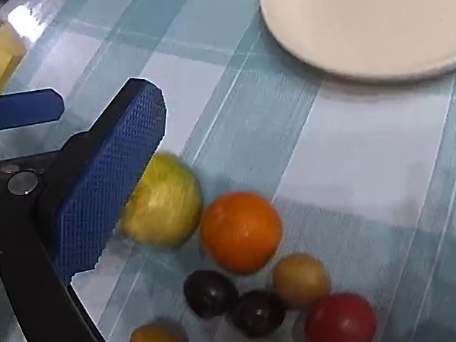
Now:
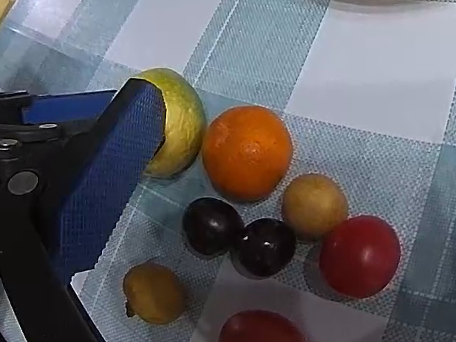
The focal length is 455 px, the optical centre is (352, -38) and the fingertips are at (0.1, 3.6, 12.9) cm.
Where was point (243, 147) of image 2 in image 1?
[238, 226]
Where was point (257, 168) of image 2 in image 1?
[250, 244]
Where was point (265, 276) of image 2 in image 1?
[258, 338]
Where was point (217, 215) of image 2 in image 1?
[214, 285]
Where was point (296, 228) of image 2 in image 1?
[285, 299]
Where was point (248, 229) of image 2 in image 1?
[243, 298]
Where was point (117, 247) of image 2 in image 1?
[122, 307]
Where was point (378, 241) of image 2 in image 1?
[356, 314]
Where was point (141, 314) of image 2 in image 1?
out of view
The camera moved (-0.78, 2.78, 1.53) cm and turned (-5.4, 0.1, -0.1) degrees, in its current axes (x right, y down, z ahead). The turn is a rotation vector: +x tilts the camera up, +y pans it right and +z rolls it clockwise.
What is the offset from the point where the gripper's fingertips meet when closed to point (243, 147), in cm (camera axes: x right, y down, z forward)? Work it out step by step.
Match in image 1: (238, 226)
Lens distortion: too large to triangulate
Depth: about 16.5 cm
Right of the camera: about -4.3 cm
Down from the camera: about 7.3 cm
Offset = (right, down, depth) - fingertips = (-4.3, 7.3, 16.5) - (0.1, 3.6, 12.9) = (-4.4, 3.7, 3.6) cm
Between the fingers? no
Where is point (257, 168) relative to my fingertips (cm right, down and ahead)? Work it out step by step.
Match in image 1: (250, 244)
Lens distortion: too large to triangulate
Depth: about 16.3 cm
Right of the camera: about -3.7 cm
Down from the camera: about 8.1 cm
Offset = (right, down, depth) - fingertips = (-3.7, 8.1, 16.3) - (0.1, 3.6, 12.9) = (-3.8, 4.5, 3.4) cm
Between the fingers? no
